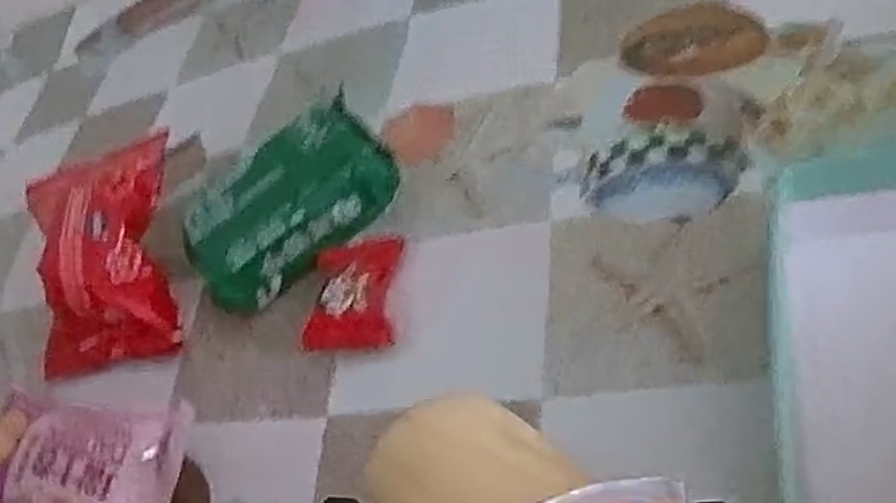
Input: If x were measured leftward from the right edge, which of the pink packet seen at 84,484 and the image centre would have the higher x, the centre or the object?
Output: the object
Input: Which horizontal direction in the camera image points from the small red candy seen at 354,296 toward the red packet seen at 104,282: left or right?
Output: left
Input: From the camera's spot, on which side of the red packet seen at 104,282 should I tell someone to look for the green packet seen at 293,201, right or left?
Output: right
